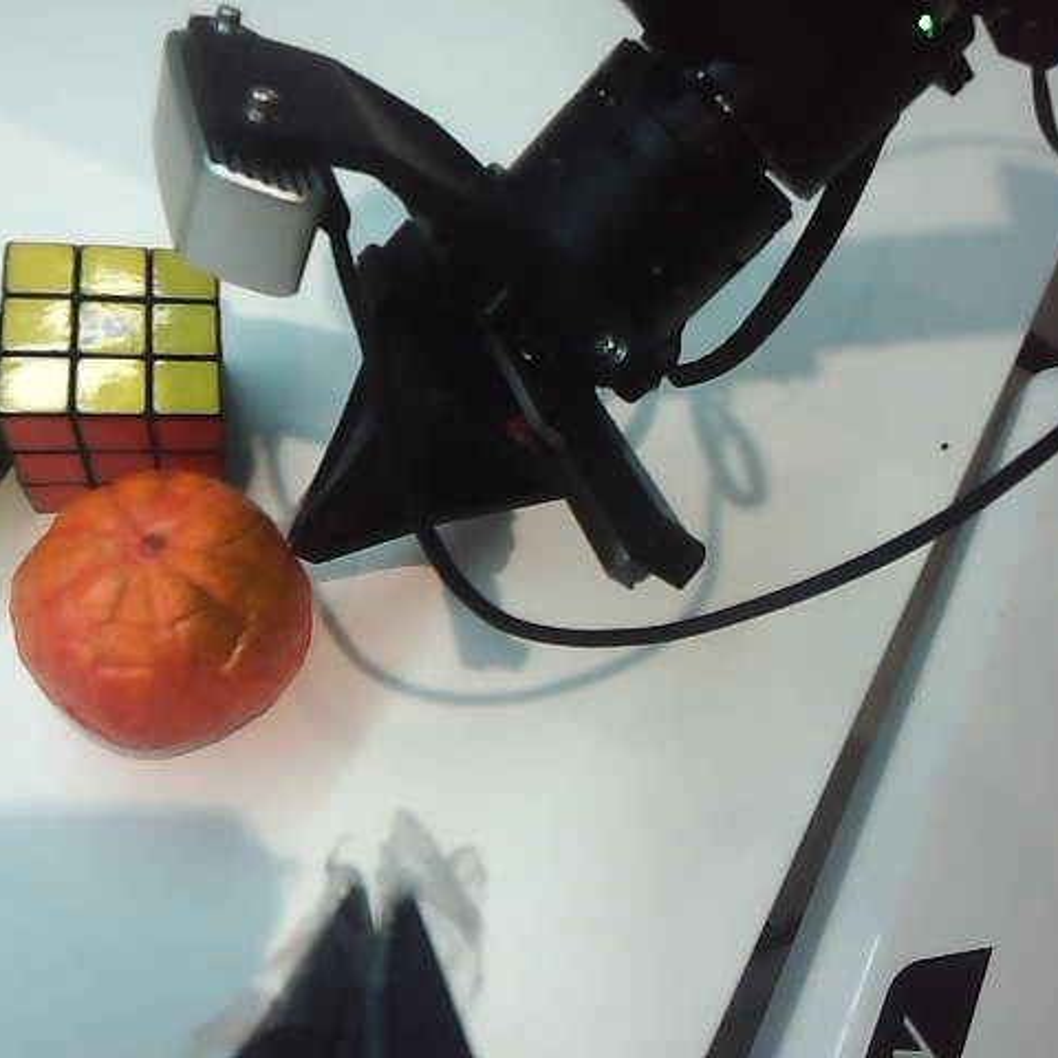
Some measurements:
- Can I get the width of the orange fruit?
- 70 mm
